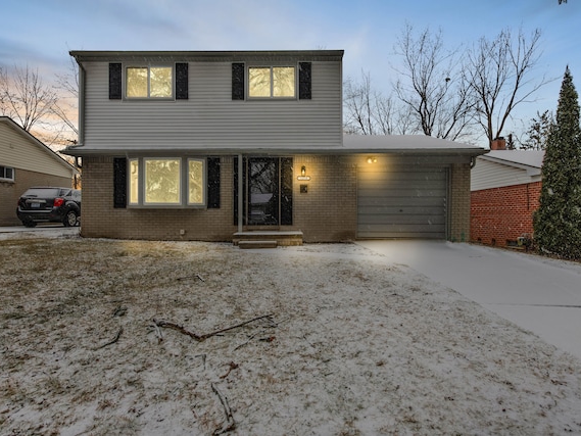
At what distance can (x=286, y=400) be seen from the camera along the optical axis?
1925 mm

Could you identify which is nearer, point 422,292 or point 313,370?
point 313,370

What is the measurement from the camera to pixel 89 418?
1739mm

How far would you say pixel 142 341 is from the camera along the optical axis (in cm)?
268

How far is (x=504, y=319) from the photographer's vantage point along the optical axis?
130 inches

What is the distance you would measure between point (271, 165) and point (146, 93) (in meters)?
4.41

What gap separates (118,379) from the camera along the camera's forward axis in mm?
2124

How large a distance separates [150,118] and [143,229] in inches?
130

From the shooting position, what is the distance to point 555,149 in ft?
24.9

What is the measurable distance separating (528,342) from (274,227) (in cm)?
649

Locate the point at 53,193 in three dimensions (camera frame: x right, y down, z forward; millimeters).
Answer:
(-9218, -954, 11332)

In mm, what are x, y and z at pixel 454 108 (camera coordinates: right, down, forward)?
(11739, -7808, 20971)

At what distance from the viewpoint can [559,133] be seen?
24.8ft

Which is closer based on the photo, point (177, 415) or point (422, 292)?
point (177, 415)

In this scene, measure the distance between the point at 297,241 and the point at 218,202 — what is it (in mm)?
2621

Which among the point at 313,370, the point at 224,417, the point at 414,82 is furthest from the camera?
the point at 414,82

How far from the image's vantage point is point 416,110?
70.4ft

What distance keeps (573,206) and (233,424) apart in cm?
925

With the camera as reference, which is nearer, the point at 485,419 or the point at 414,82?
the point at 485,419

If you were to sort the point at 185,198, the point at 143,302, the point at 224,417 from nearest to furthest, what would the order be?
the point at 224,417
the point at 143,302
the point at 185,198

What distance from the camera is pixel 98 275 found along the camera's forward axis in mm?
4659

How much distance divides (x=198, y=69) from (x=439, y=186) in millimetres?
8087

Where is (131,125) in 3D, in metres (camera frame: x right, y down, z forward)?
(-4.78, -2.79, 8.75)
